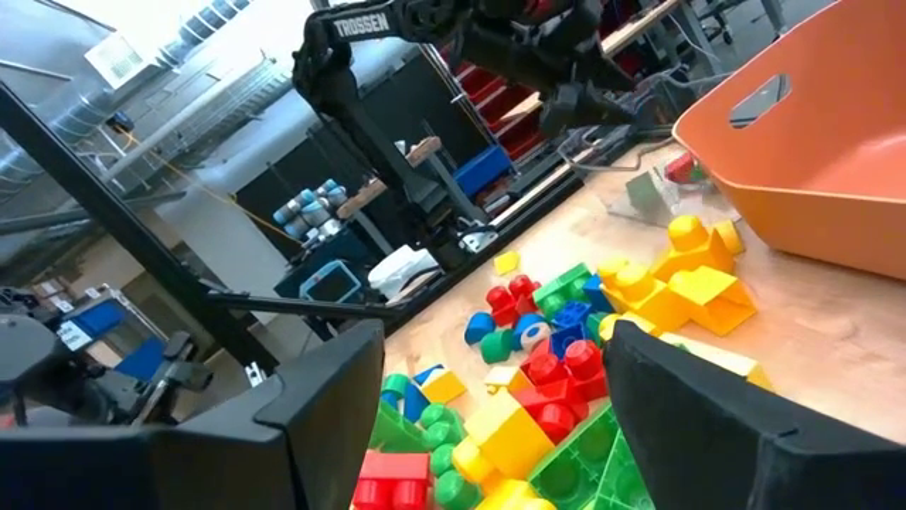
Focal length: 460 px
Q: If a flash went off at the camera, which object would its light reach last, the yellow block seen at (511, 439) or the small blue block seen at (479, 326)?
A: The small blue block.
Q: First claim: the small blue block seen at (479, 326) is nearer the camera than the yellow block seen at (511, 439). Second claim: the yellow block seen at (511, 439) is nearer the camera than the small blue block seen at (479, 326). Which is false, the second claim or the first claim?
A: The first claim.
